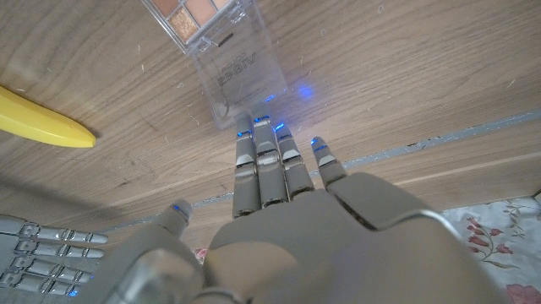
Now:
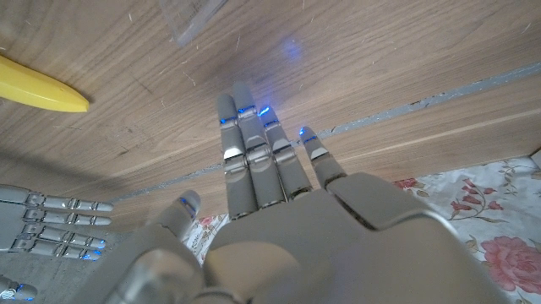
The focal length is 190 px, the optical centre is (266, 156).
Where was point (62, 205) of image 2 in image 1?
[56, 236]
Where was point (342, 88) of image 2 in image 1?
[340, 130]
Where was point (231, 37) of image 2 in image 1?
[234, 85]
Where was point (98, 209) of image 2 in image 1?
[92, 240]
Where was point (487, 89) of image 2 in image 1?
[481, 134]
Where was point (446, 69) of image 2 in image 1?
[439, 116]
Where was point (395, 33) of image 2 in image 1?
[387, 84]
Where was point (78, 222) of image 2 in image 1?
[69, 254]
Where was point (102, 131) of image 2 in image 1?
[105, 163]
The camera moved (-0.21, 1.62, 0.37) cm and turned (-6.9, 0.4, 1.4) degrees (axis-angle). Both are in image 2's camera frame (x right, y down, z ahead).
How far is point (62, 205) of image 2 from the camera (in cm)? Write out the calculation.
In image 1: (56, 236)
Lens distortion: small, but non-square pixels can throw off triangulation
Estimated depth ≈ 33.3 cm
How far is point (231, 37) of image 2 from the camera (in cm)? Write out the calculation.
In image 1: (234, 85)
Lens distortion: small, but non-square pixels can throw off triangulation
Estimated depth ≈ 18.9 cm
